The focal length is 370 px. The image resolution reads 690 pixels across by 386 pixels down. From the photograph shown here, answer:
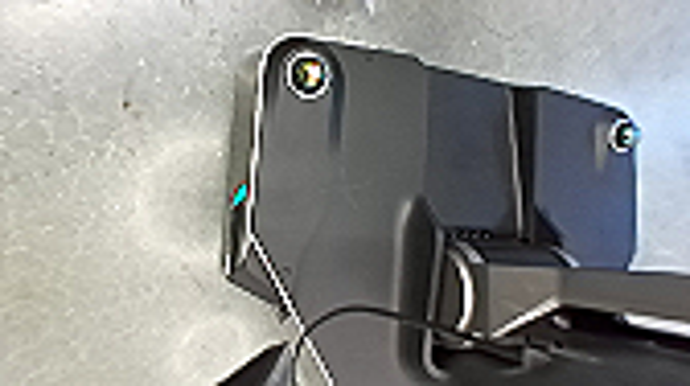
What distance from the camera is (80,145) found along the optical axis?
25.04 inches

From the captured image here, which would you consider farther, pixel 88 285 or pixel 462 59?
pixel 462 59

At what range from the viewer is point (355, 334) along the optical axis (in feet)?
1.52

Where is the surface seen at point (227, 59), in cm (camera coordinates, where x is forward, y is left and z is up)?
(68.7, 21.6, 24.7)

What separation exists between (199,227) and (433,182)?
0.44 metres

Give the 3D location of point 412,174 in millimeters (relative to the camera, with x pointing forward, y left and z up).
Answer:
(503, -91, 25)

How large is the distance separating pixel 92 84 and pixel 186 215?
10.68 inches

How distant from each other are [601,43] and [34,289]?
138.7cm

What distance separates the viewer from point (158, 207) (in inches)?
26.75

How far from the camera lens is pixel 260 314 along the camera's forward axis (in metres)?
0.75

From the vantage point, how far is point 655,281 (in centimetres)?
40.0

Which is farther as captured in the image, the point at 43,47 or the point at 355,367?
the point at 43,47

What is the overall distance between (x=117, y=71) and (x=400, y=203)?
1.759ft

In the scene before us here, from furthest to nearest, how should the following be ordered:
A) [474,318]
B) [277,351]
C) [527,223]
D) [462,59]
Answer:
[462,59] > [527,223] > [474,318] > [277,351]

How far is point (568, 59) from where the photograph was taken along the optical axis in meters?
0.96

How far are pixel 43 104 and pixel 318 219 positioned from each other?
52.2cm

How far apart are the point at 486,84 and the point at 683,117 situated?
94.4 cm

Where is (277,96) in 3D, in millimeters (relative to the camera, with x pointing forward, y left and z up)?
(447, 81, 116)

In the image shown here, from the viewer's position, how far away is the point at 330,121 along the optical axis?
1.543 ft

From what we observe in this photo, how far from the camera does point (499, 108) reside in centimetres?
60.8

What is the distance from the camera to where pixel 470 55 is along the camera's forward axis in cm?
86.5

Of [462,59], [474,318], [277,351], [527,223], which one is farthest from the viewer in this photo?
[462,59]

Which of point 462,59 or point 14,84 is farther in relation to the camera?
point 462,59
